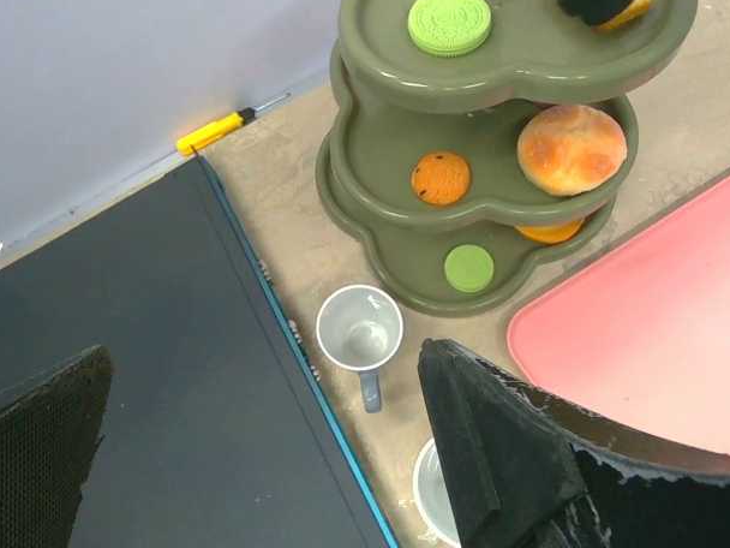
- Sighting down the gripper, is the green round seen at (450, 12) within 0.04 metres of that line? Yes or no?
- no
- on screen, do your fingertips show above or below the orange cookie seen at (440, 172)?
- below
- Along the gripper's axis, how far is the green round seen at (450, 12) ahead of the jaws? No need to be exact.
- about 0.21 metres
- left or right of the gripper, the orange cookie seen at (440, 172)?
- right
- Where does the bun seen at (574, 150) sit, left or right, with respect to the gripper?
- right
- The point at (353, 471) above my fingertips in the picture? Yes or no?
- no
